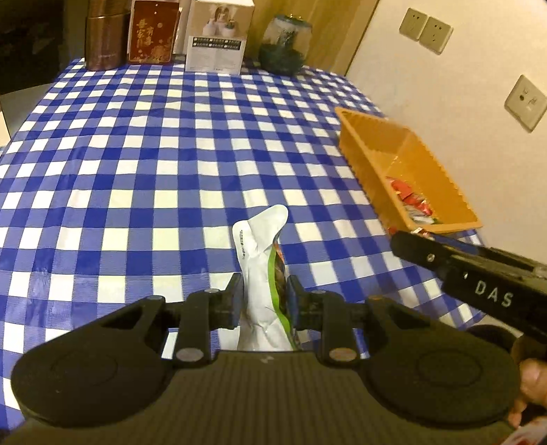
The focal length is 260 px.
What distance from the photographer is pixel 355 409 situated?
0.042m

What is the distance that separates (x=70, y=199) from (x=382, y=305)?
32.3 centimetres

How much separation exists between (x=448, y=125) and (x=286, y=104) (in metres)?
0.386

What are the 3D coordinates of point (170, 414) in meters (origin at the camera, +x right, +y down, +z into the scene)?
(-0.020, 0.039, 0.039)

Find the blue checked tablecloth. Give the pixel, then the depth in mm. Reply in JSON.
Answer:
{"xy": [168, 162], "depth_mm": 323}

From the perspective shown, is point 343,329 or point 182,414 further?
point 343,329

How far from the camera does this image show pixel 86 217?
0.769ft

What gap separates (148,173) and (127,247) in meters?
0.110

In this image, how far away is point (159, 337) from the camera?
7.5 cm

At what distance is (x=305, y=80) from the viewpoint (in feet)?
2.108

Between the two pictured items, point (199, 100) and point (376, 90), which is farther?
point (376, 90)

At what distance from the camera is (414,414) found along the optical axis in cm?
3.7

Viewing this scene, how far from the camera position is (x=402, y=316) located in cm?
8.0

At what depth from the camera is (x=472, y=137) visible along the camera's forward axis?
16.80 inches

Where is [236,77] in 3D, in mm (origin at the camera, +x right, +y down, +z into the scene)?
(-85, -338, 540)

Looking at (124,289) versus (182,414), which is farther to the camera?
(124,289)

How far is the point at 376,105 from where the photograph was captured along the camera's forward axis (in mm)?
689

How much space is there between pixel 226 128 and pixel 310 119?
190mm
